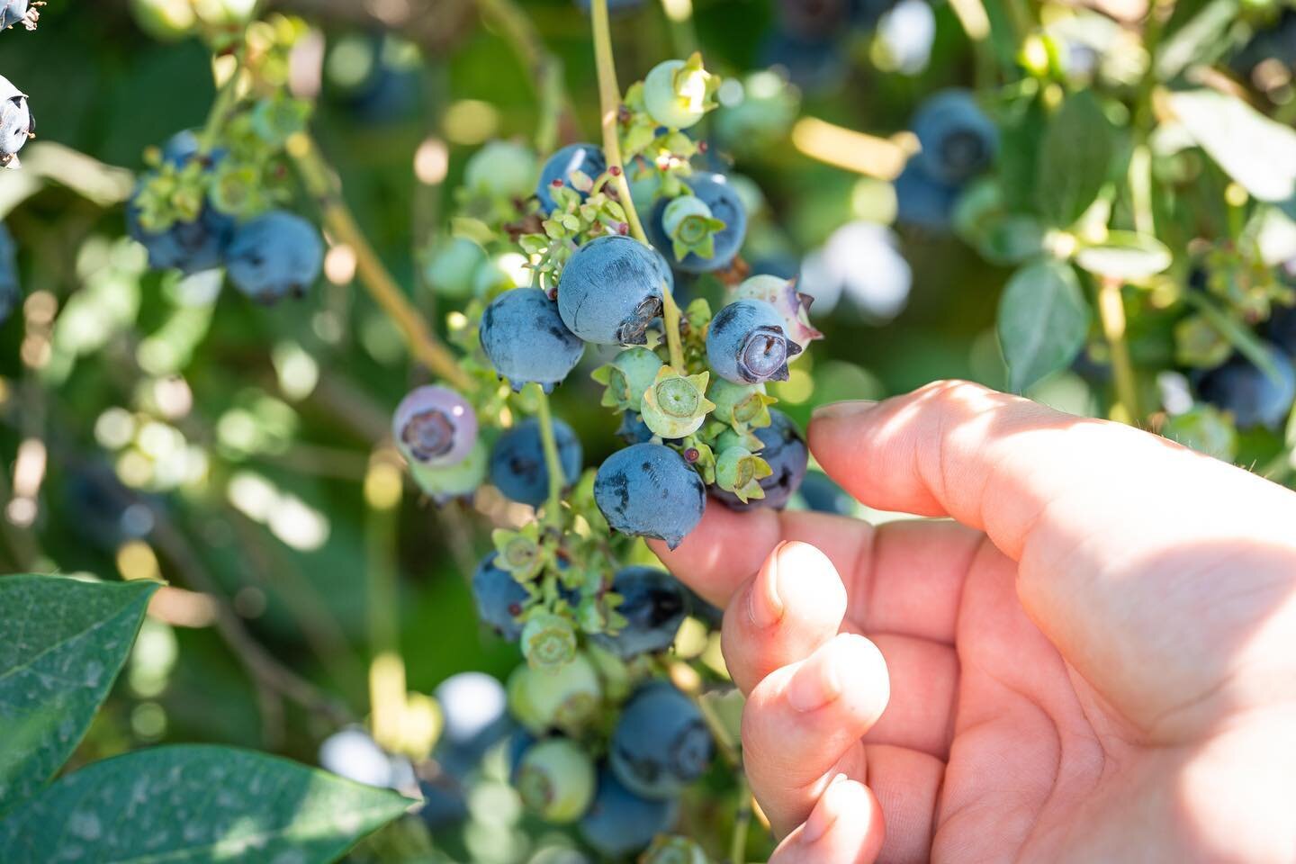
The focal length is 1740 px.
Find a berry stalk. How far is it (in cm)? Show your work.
Position in the image: (371, 265)
Edge pixels: (291, 138), (462, 389)
Apparent size = sqrt((462 - 291)^2 + (389 - 138)^2) = 304 px
True size: about 4.4 cm
Distance = focal length * true size / apparent size = 1740 * 4.4 / 304 = 25.2 cm
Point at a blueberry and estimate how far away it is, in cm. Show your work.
Position in the image: (660, 742)
Edge pixels: (653, 798), (668, 683)
Apparent size = sqrt((668 - 653)^2 + (798 - 683)^2) = 116 px
True size: about 1.6 cm
Distance = focal length * true size / apparent size = 1740 * 1.6 / 116 = 24.0 cm
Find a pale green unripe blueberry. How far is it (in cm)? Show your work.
Position in the image: (555, 696)
Edge pixels: (508, 702), (601, 689)
Apparent size = sqrt((601 - 508)^2 + (702 - 689)^2) = 94 px
True size: about 1.4 cm
Distance = focal length * true size / apparent size = 1740 * 1.4 / 94 = 25.9 cm
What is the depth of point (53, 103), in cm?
29.3
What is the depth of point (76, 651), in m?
0.209
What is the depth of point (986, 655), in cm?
24.9
